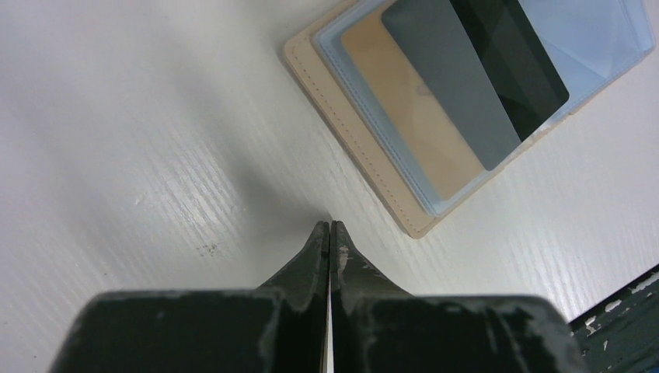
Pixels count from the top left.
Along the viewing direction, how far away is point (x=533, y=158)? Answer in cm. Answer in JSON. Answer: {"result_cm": 16.8}
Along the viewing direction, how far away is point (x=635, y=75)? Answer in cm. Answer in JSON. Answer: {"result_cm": 17.2}
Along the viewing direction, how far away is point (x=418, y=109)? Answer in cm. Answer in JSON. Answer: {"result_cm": 14.5}
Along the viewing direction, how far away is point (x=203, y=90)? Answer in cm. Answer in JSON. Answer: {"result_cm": 13.3}
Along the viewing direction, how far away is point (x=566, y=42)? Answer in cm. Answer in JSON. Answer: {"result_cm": 15.2}
